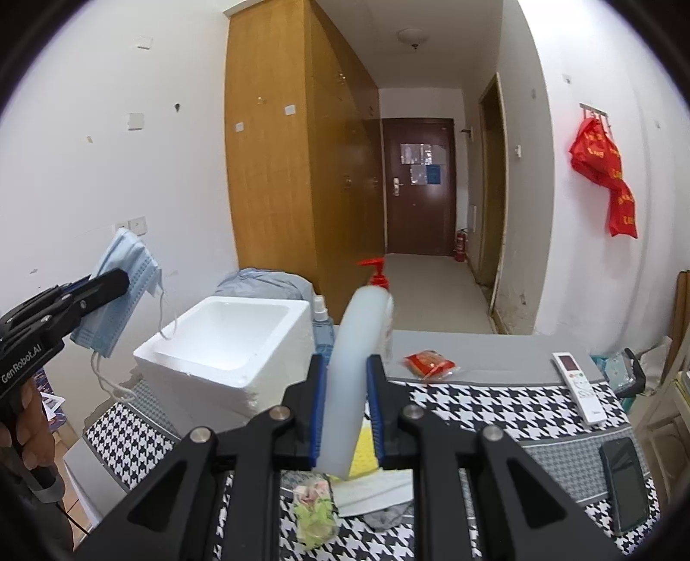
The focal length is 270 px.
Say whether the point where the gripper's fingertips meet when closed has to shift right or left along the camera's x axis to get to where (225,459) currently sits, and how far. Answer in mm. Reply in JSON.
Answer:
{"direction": "left", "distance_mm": 37}

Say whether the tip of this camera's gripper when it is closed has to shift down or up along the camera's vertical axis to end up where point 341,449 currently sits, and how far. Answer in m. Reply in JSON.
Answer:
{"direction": "down", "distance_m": 0.032}

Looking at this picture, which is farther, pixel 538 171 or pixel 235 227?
pixel 235 227

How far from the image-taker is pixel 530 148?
107.6cm

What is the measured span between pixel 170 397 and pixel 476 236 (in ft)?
10.532

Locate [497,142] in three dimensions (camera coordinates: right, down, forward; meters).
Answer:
(1.503, -1.495, 1.975)

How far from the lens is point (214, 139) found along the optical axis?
1283 millimetres

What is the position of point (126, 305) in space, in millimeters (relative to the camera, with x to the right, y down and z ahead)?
(-152, 8, 137)

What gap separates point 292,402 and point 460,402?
0.358 m

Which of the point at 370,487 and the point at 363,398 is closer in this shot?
the point at 363,398

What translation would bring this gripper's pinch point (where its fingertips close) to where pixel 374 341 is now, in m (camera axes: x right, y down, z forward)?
(0.013, -0.013, 0.003)

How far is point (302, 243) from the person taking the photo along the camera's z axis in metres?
1.519

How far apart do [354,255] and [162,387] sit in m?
2.181

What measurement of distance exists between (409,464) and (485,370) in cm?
43.1

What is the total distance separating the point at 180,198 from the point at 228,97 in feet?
2.555

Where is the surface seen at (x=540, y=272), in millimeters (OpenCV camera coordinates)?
(1040, -115, 1128)

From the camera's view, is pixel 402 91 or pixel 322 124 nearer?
pixel 322 124

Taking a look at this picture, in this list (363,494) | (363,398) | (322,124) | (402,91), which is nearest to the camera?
(363,398)

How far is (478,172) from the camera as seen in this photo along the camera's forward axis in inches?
98.92

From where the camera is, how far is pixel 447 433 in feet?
0.223

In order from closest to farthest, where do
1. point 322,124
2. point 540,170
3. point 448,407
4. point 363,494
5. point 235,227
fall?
point 363,494 < point 448,407 < point 540,170 < point 322,124 < point 235,227

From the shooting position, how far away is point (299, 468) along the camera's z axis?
0.066 metres

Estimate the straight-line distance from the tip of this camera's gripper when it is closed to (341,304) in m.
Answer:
1.935

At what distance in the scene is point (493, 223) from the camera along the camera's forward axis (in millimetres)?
2344

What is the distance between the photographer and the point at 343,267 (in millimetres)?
2058

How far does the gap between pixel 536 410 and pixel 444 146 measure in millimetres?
3766

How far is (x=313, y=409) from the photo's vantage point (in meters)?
0.083
